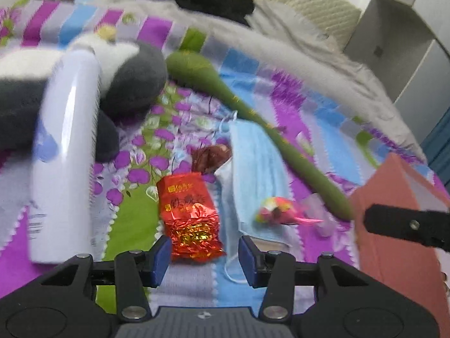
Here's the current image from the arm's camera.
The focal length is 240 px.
Moving the blue face mask so it sits at the white spray bottle: farther from the camera, or closer to the camera?

Closer.

In the camera view, which way is the dark wrapped sweet from the small pink bird toy: left or right?

Left.

Relative to the photo, should the dark wrapped sweet be pushed down or up so it arrives at the red foil packet?

Down.

With the gripper camera view in mind, would the dark wrapped sweet be wider than 8 cm?

No.

Moving the blue face mask horizontally to reach the white spray bottle: right or left?

Left.

The red foil packet located at <190, 221> needs to end up where the white spray bottle located at <62, 164> is; how far left/right, up/down and forward/back should it go by the camera's axes?

9.8 cm to the left; 5.1 cm up; 6.5 cm back.

From the small pink bird toy, which vertical direction in the image leads to the dark wrapped sweet? Say up or down.

Up.

In terms of distance from the camera, is the white spray bottle closer or farther than the dark wrapped sweet?

Closer.

